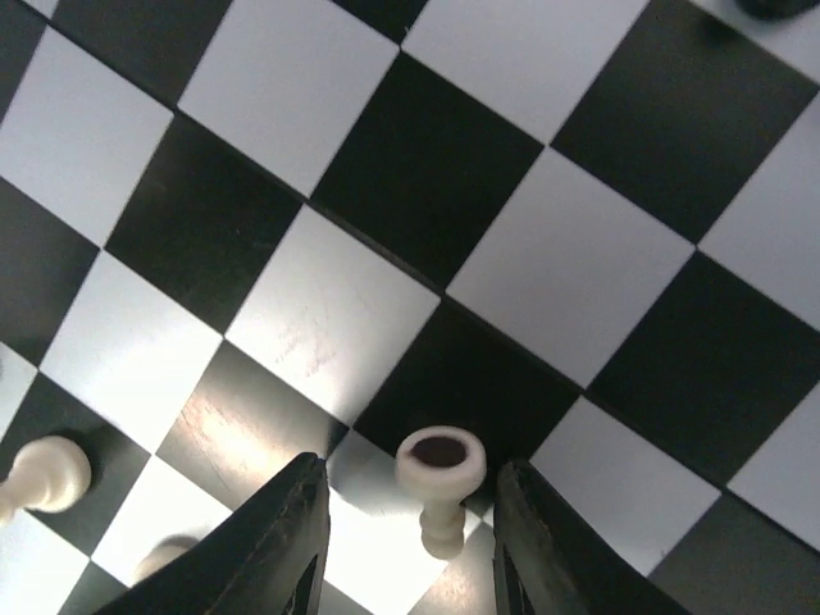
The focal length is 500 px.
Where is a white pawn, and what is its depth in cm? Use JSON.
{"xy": [49, 477], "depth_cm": 10.2}
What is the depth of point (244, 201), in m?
0.097
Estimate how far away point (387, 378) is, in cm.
9.8
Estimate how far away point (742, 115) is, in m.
0.083
